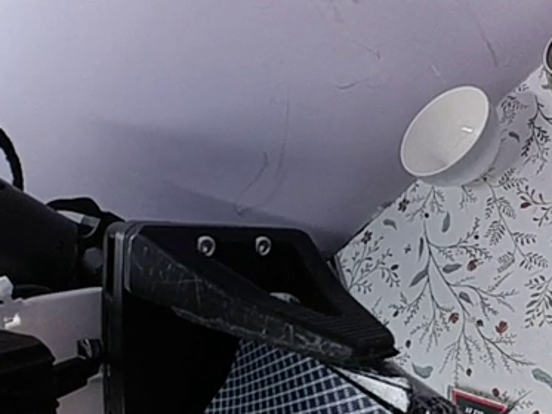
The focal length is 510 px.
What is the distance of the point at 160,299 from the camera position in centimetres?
14.0

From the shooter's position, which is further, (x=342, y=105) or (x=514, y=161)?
(x=342, y=105)

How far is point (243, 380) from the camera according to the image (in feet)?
0.495

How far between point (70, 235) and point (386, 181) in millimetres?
530

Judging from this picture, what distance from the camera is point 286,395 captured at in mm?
128

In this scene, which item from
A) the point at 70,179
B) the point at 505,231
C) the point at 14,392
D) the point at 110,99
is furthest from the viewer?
the point at 70,179

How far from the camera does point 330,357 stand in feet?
0.364

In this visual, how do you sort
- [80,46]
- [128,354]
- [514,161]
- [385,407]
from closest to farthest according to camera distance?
[385,407] → [128,354] → [514,161] → [80,46]

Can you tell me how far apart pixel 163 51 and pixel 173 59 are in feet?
0.055

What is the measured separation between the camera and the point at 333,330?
11.4 cm

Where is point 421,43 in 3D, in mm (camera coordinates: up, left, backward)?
(203, -174, -580)

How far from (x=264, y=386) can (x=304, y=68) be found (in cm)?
50.4

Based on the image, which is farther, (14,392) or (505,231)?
(505,231)

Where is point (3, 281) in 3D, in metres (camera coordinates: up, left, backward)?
(-0.023, 0.089, -0.148)

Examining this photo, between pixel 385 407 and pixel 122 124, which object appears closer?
pixel 385 407

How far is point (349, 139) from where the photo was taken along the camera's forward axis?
0.648 metres

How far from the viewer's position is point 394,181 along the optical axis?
2.253 ft

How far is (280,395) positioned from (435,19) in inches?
21.66

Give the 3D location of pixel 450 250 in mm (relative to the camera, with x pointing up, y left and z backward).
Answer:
(-45, -181, -503)

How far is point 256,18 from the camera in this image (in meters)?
0.554

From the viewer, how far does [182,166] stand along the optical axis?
0.655m

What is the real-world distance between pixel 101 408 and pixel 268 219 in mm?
544

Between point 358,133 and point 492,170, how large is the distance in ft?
0.626
